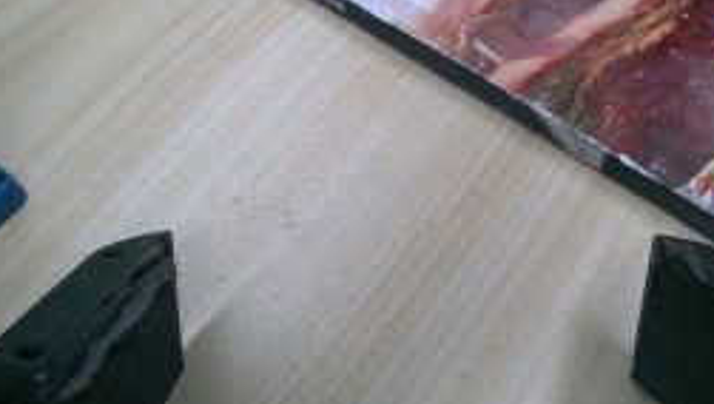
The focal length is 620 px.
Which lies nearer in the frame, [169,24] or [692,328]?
[692,328]

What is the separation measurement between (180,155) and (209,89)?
0.70 inches

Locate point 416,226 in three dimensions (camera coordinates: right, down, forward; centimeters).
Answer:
(1.1, 0.5, 11.6)

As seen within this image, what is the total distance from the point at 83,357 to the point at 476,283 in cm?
6.7

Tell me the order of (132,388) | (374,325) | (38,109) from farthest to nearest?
(38,109) > (374,325) > (132,388)

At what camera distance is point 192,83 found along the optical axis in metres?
0.135

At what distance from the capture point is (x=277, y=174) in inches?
4.81

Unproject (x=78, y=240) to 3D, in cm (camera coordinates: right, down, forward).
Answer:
(-5.2, 0.7, 11.4)

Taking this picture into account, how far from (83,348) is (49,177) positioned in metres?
0.067

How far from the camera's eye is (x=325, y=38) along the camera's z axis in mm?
142

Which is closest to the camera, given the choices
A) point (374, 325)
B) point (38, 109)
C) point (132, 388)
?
point (132, 388)

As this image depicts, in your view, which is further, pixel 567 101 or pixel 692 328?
pixel 567 101

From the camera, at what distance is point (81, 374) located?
0.064 m

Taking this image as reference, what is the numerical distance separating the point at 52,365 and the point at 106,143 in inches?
2.92

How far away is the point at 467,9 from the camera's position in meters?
0.138

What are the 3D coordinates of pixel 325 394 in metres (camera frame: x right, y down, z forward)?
(-0.005, 0.031, 0.099)

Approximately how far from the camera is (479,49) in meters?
0.132

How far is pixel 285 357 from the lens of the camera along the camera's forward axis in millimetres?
102

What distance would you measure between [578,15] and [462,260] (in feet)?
0.208

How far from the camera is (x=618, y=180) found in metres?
0.121

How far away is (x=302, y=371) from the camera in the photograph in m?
0.101

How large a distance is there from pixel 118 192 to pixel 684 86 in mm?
114

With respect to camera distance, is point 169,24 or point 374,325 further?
point 169,24
